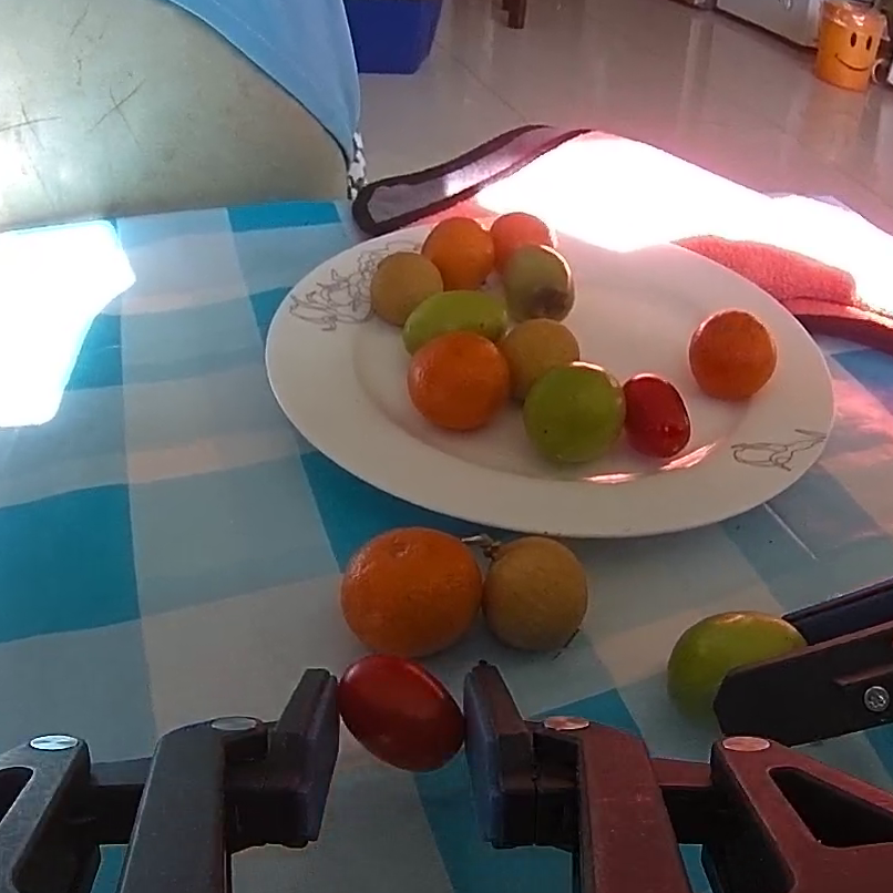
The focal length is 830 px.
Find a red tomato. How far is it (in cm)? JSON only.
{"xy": [402, 711], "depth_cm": 13.7}
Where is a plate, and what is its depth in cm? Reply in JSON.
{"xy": [319, 390], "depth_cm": 26.8}
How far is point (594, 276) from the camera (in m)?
0.340
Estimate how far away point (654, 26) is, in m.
2.257
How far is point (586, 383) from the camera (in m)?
0.242
